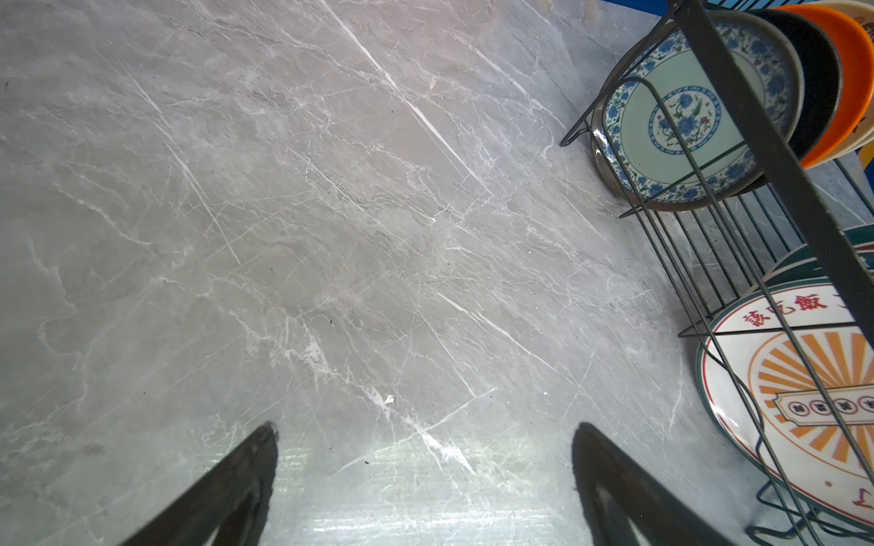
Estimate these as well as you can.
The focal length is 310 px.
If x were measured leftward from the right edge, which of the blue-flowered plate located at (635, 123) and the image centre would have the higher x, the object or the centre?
the centre
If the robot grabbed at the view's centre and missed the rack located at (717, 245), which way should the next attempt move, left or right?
right
